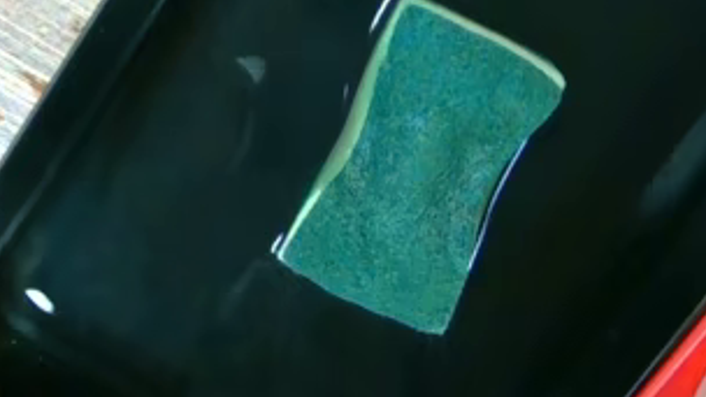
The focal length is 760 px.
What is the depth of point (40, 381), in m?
0.250
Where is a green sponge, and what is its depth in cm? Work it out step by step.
Location: (456, 91)
Opposite edges: (349, 301), (484, 29)
Span in pixels = √((484 - 349)² + (301 - 29)²) = 304 px
True span ≈ 8.9 cm
Depth = focal length · true span / span in pixels = 760 · 8.9 / 304 = 22.2 cm
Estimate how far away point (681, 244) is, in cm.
24.5
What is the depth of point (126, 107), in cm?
24.2
